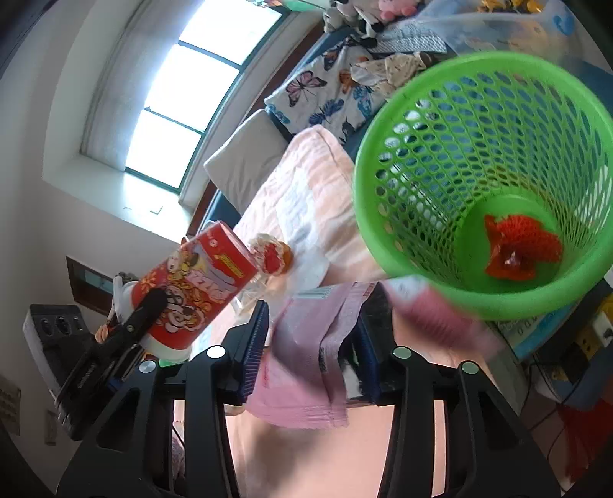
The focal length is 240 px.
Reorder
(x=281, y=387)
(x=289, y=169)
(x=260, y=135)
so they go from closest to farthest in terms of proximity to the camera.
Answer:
(x=281, y=387) < (x=289, y=169) < (x=260, y=135)

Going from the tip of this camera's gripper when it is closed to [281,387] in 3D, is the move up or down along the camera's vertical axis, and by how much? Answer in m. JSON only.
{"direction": "down", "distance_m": 0.033}

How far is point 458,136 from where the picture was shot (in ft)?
0.81

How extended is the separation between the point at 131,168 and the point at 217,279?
8.285 feet

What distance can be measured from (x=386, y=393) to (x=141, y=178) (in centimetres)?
261.8

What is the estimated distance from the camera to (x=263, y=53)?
1.37 m

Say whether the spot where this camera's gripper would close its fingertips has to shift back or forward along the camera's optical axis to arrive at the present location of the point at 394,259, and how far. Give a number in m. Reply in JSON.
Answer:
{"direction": "forward", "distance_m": 0.042}

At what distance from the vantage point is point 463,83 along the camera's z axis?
18.1cm

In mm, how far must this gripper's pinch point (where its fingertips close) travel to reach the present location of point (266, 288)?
195

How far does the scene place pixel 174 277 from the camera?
154 millimetres

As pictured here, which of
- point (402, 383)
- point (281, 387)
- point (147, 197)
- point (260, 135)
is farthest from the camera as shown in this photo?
point (147, 197)

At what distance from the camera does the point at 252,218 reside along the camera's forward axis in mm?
605

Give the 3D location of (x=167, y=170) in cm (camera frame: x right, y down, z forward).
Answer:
(-139.9, -76.2, 196.0)

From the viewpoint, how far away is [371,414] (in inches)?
5.78

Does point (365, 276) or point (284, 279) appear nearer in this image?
point (365, 276)

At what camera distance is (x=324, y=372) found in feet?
0.30

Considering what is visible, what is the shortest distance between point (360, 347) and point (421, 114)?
0.28 meters

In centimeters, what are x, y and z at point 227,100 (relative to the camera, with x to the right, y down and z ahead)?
(-66.4, -119.7, 158.8)

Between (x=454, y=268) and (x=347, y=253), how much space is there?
7.99 inches

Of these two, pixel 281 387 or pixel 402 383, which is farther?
pixel 281 387

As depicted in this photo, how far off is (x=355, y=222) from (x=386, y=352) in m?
0.19

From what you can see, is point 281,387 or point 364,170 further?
point 364,170

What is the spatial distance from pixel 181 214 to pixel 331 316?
2228mm

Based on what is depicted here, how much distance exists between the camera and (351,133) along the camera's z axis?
943mm

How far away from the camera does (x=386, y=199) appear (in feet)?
0.77

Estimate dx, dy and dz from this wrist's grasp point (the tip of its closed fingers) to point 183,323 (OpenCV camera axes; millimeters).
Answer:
(-94, 20, 22)

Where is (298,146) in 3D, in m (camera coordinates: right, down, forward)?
(-0.022, -0.228, 0.504)
